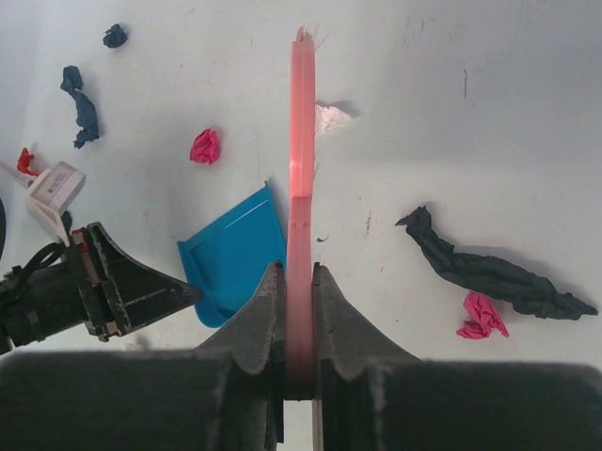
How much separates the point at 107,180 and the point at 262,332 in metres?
0.520

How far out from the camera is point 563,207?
28.4 centimetres

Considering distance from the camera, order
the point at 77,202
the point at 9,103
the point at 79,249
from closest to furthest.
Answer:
the point at 79,249, the point at 77,202, the point at 9,103

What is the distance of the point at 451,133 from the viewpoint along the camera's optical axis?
33.0 cm

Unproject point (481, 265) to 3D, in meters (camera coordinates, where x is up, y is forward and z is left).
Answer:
(-0.029, 0.293, -0.131)

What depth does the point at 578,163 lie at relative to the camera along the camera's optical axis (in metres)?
0.284

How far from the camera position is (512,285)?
11.12 inches

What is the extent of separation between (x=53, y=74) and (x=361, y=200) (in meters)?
0.571

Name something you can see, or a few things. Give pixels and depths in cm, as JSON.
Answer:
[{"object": "black scrap", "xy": [486, 272], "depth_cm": 29.2}, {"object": "pink brush", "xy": [302, 123], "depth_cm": 14.9}]

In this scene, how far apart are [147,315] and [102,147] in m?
0.302

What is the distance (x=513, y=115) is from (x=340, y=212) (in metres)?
0.158

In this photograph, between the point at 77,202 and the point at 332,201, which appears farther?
the point at 77,202

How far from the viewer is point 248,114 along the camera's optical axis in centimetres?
43.7

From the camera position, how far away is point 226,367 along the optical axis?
0.040 metres

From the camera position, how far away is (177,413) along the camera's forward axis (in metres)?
0.033

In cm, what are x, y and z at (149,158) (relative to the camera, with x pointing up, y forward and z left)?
(8.3, 50.4, 18.8)

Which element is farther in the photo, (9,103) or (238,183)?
(9,103)

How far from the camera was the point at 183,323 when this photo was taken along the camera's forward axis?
0.439 meters
